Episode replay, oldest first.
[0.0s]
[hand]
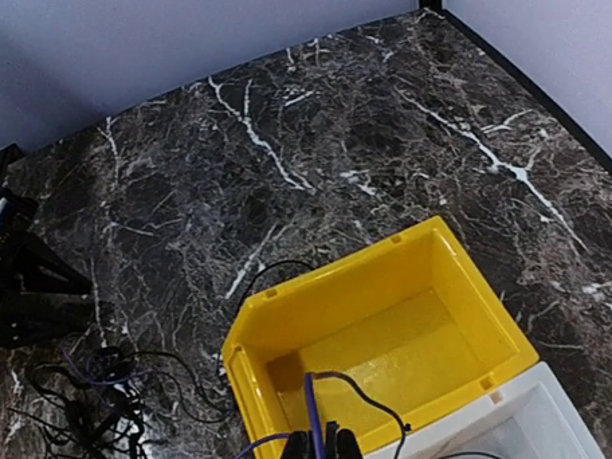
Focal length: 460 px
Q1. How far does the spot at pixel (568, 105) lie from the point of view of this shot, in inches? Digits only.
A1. 18.0

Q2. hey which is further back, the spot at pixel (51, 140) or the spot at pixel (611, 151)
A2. spot at pixel (51, 140)

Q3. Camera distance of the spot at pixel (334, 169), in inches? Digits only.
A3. 18.0

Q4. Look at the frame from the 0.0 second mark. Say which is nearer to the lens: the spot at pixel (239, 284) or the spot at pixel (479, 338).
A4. spot at pixel (479, 338)

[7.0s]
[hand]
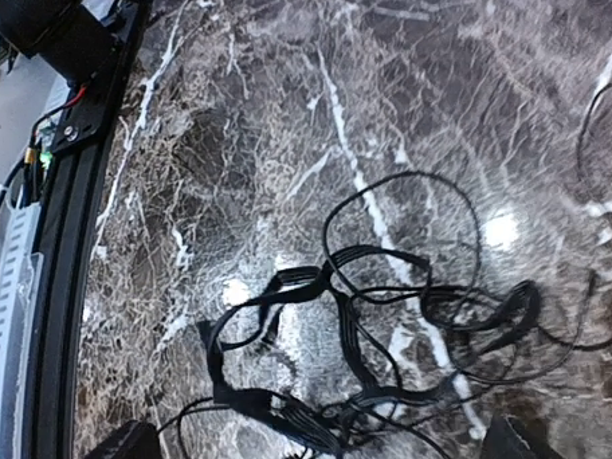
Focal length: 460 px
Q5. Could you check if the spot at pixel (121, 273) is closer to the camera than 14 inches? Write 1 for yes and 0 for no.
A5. 1

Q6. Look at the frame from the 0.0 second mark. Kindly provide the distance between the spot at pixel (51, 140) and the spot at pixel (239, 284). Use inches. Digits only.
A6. 19.2

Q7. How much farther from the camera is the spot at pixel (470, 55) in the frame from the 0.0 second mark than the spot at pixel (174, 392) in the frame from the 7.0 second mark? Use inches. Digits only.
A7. 12.1

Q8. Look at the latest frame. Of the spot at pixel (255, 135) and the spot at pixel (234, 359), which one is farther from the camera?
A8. spot at pixel (255, 135)

